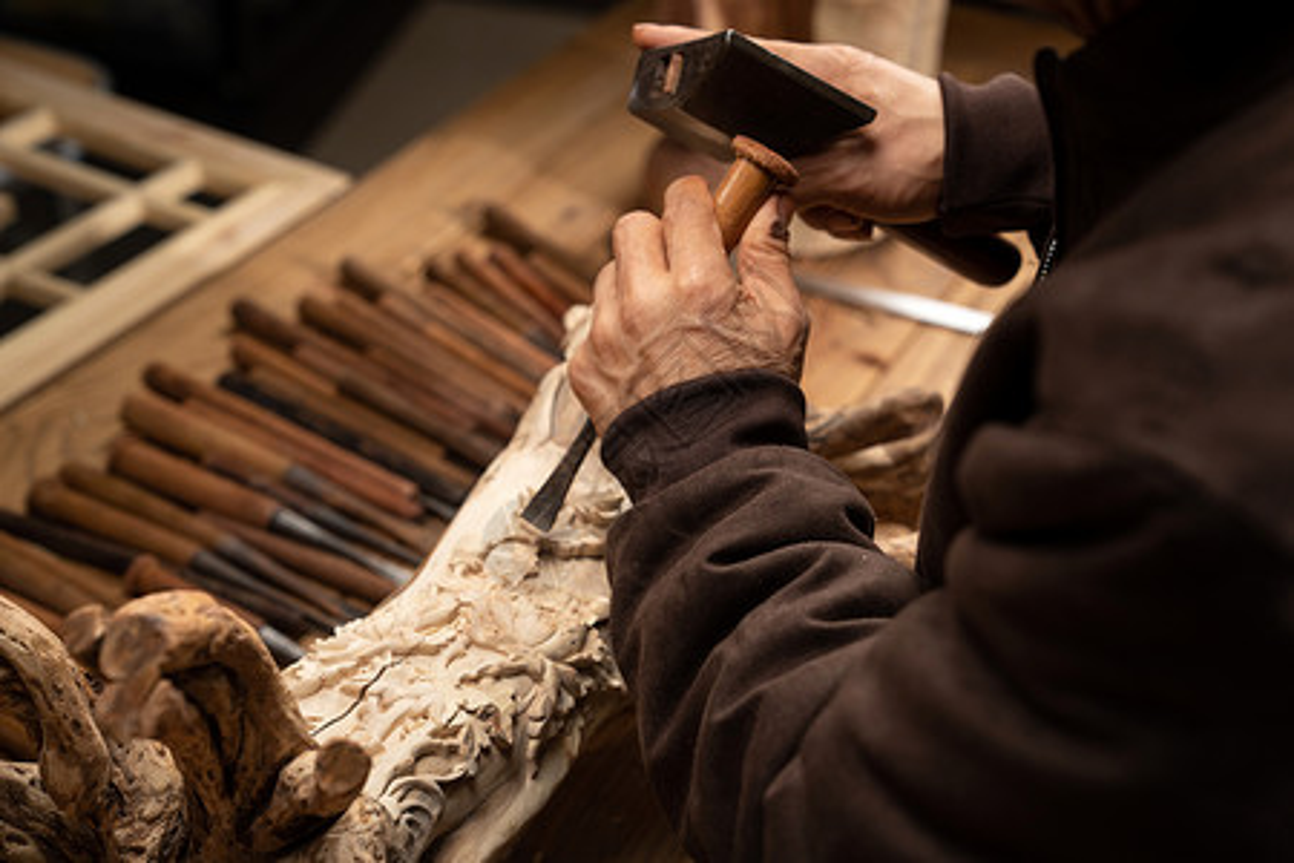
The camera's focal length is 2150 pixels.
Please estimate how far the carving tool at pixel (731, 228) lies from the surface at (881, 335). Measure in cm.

Around 51.8 cm, point to point.

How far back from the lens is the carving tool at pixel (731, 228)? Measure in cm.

It's roughly 101.5 cm from the lens.

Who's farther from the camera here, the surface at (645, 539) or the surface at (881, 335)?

Probably the surface at (881, 335).

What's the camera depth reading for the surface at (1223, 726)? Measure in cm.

Around 73.0 cm.

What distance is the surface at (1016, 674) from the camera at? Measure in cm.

I'd say 75.2 cm.

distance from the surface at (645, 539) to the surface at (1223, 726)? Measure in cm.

About 26.8 cm, straight-line.

